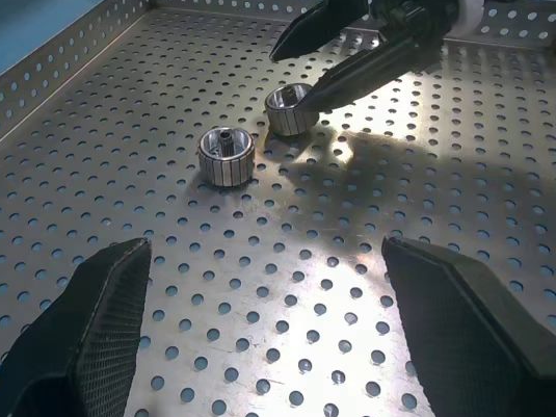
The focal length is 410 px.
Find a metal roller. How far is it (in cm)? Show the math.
Position in the image: (227, 148)
Endpoints: (226, 127), (226, 185)
Size in pixels = 185 - 127 = 58 px
Real size: about 3.6 cm
Distance from the camera = focal length * real size / size in pixels = 410 * 3.6 / 58 = 25.4 cm
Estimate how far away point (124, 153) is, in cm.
29.2
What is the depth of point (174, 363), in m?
0.186
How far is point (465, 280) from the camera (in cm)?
7.3
